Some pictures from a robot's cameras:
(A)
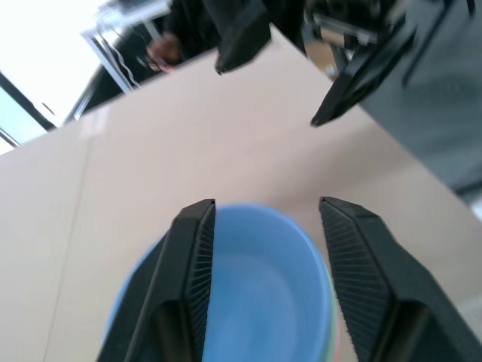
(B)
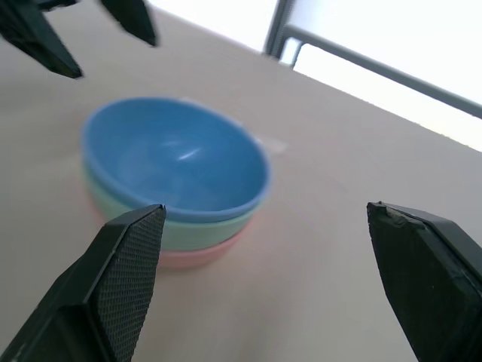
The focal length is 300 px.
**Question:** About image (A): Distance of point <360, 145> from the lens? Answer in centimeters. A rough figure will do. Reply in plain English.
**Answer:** The camera's distance to point <360, 145> comes out to 31 centimetres.

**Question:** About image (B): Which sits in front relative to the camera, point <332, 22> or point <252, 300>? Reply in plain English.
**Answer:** Of point <332, 22> and point <252, 300>, nearest the camera position is point <252, 300>.

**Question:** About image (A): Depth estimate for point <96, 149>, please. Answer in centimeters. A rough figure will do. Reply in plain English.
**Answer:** From the lens, point <96, 149> is about 50 centimetres away.

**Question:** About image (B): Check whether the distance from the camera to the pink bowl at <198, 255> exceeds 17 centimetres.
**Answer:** Yes

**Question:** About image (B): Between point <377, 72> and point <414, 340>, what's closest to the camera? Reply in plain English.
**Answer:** Of point <377, 72> and point <414, 340>, the camera is closer to point <414, 340>.

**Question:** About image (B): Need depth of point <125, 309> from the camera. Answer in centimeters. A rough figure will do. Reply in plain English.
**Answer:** Relative to the camera, point <125, 309> sits at a depth of 7 centimetres.

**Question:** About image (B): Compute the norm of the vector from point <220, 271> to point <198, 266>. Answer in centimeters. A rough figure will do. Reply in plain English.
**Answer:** Straight-line distance, point <220, 271> to point <198, 266>: 2 centimetres.

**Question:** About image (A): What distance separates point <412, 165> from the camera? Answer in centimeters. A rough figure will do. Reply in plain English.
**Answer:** The distance between the lens and point <412, 165> is 27 centimetres.

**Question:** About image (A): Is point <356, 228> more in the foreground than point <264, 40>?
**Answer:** Yes

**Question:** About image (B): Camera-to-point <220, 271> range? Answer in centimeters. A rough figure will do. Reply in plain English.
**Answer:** Point <220, 271> appears at a camera distance of 24 centimetres.

